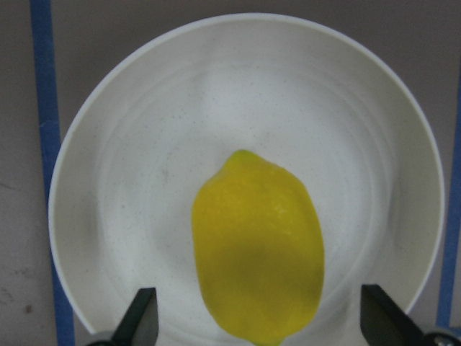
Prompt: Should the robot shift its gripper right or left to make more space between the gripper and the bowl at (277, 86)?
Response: left

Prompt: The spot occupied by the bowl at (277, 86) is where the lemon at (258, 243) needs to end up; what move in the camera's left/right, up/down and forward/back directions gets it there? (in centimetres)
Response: right 1.4; up 7.3; forward 4.7

